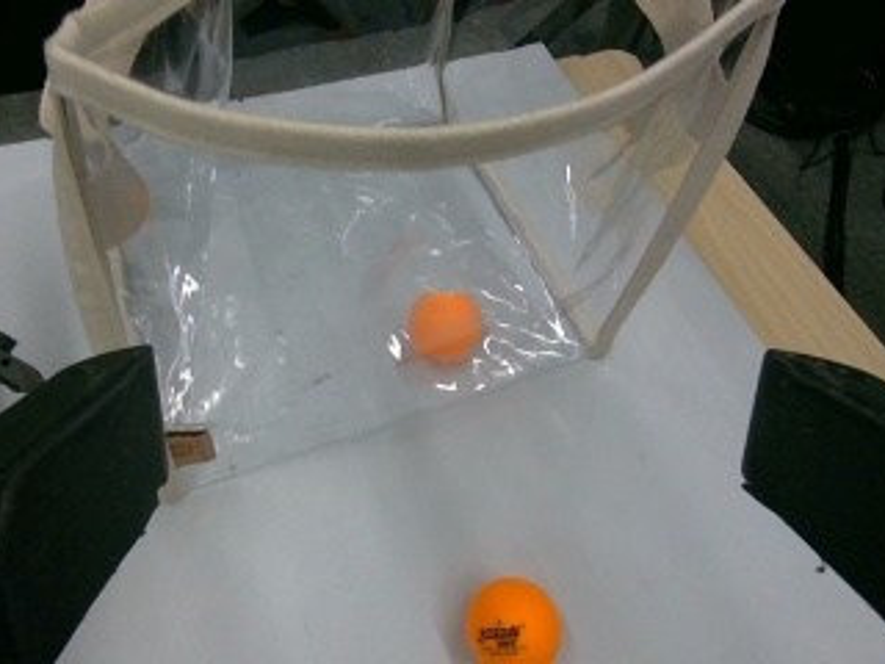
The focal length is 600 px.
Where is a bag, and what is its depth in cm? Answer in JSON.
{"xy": [371, 278], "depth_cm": 36.1}
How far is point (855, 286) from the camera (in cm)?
121.0
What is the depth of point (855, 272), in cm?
122.5
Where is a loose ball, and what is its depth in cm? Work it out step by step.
Position in the image: (515, 621)
Edge pixels: (466, 619), (560, 619)
Size in the image = 560 − 466 = 94 px
Actual size ≈ 3.8 cm
Distance from the camera = focal length × actual size ÷ size in the image = 600 × 3.8 ÷ 94 = 24.3 cm
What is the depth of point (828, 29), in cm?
126.5
